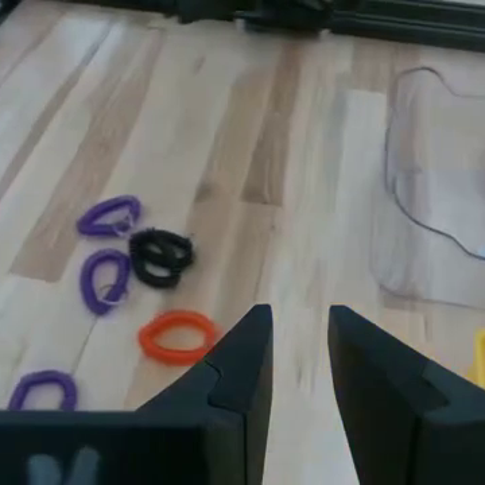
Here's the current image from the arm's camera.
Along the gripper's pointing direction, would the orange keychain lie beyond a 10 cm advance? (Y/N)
Y
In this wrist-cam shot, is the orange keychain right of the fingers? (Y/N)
N
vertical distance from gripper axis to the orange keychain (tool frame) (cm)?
11.9 cm down
